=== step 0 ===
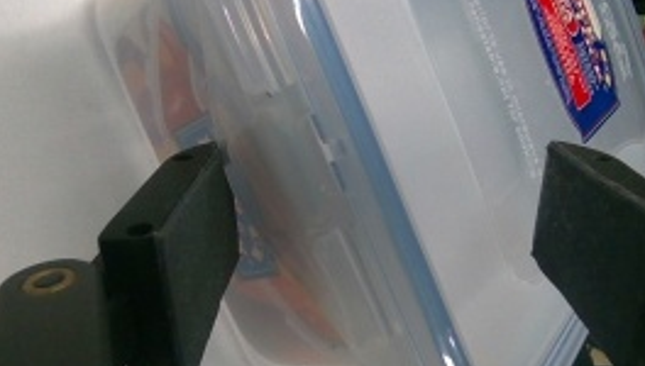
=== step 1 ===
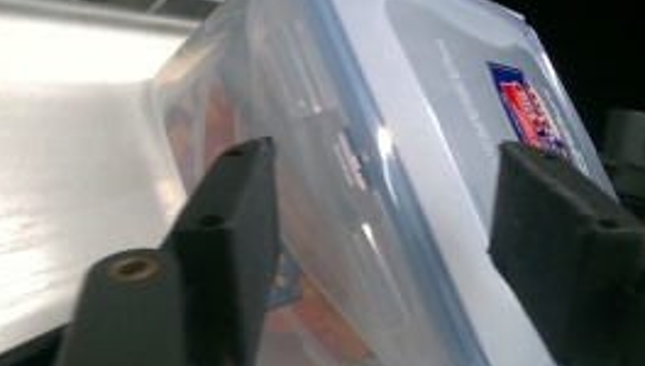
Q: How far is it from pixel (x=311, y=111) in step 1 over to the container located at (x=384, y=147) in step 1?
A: ~1.1 inches
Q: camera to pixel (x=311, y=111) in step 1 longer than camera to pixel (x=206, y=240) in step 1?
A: Yes
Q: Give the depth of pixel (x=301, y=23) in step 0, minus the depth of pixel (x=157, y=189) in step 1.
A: -11.9 inches
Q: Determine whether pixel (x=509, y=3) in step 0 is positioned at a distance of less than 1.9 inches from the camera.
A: No
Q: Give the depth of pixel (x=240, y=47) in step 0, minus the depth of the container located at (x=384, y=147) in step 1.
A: -3.6 inches
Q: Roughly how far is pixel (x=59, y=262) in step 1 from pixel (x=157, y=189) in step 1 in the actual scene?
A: ~3.3 inches
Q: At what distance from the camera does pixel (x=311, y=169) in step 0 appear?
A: ~3.0 inches
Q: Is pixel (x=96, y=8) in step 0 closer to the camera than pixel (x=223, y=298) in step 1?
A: No
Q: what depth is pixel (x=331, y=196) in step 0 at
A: ~3.0 inches
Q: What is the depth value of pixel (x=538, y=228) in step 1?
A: ~3.7 inches
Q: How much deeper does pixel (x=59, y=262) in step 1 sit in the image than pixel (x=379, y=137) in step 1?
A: ~5.6 inches
